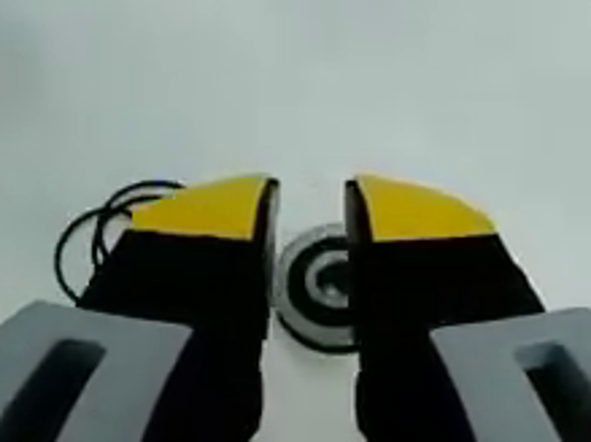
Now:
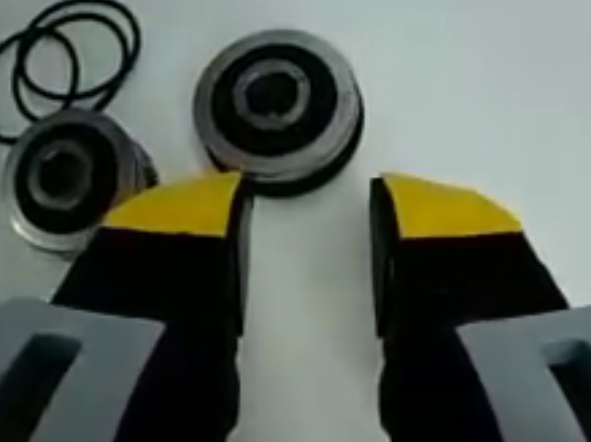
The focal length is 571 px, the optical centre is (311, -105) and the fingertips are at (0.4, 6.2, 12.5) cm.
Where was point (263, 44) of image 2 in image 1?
[329, 235]
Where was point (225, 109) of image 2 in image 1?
[299, 289]
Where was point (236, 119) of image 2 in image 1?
[307, 298]
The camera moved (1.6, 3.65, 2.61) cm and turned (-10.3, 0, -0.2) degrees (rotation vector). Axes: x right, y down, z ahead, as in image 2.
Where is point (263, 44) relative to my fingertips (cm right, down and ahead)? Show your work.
Same point in image 1: (329, 235)
Lens distortion: too large to triangulate
Depth by eye ≈ 14.6 cm
Right of the camera = (x - centre x) * depth / focal length = (263 - 311) * 14.6 / 571 = -1.2 cm
Down from the camera = (y - centre y) * depth / focal length = (44 - (-105)) * 14.6 / 571 = 3.8 cm
Offset = (right, down, depth) - fingertips = (-1.2, 3.8, 14.6) - (0.4, 6.2, 12.5) = (-1.6, -2.4, 2.1) cm
Would closing now pinch that exact spot? no
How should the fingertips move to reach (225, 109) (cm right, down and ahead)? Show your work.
Same point in image 1: (299, 289)
Lens distortion: noticeable, but triangulation still works here
Corrected for the turn = (299, 289) rotated by (10.3, 0, 0.2) degrees = (299, 153)
Shift in x = 299 - 225 = 74 px
Pixels from centre = 299 - 311 = -12 px
Depth = (focal length * move right - pixels from centre * move ahead) / shift = (571 * 1.6 - (-12) * 2.61) / 74 = (913.6 - (-31.32)) / 74 = 944.92 / 74 = 12.8 cm
Right of the camera ≈ -2.0 cm
Down from the camera ≈ 5.1 cm
Offset = (right, down, depth) - fingertips = (-2.0, 5.1, 12.8) - (0.4, 6.2, 12.5) = (-2.4, -1.1, 0.3) cm
Would closing now pinch that exact spot? maybe
